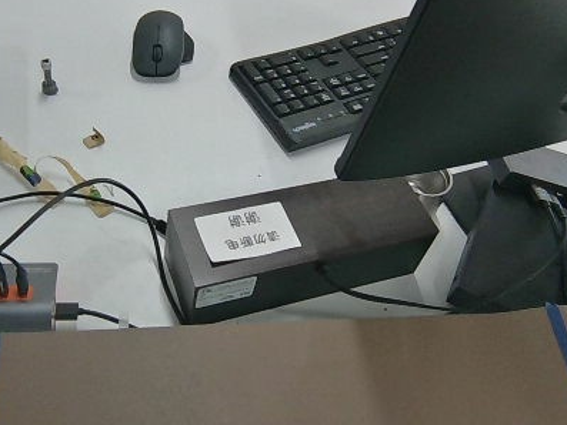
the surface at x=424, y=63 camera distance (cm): 41.9
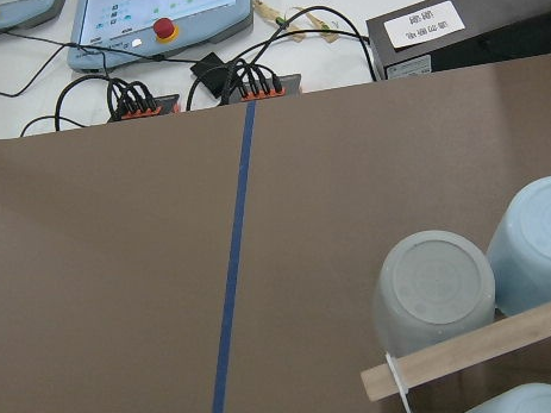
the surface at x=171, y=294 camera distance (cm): 50.8
